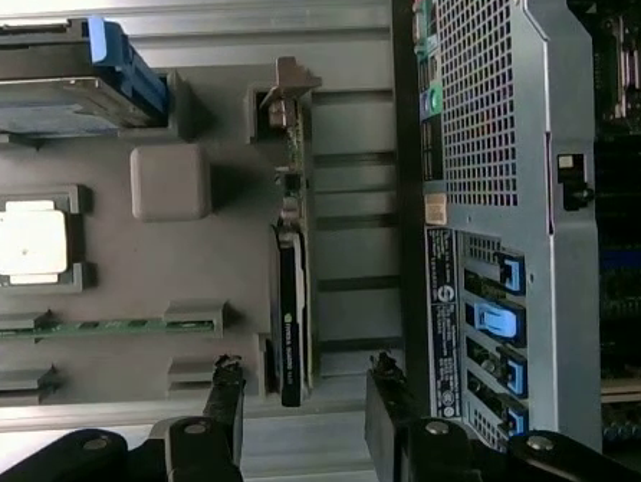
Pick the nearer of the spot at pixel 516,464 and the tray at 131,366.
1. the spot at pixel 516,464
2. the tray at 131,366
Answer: 1
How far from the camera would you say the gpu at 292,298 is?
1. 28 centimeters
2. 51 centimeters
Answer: 1
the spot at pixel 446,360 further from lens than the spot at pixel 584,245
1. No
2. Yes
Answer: 2
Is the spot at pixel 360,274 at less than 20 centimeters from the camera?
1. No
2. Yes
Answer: 1
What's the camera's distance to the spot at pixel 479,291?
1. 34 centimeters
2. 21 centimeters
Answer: 1
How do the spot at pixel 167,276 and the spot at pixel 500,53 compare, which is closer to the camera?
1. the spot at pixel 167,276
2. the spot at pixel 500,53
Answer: 2
